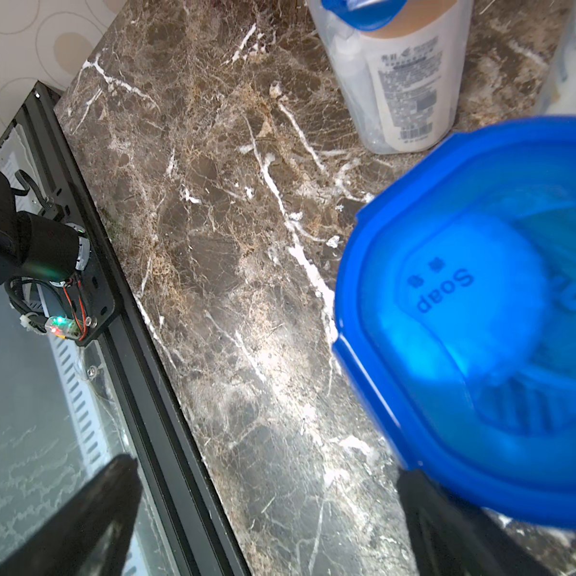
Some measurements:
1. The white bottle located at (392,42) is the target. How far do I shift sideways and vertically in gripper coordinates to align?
Right by 5.4 centimeters, up by 11.5 centimeters.
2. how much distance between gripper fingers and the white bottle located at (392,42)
Roughly 17.0 centimeters.
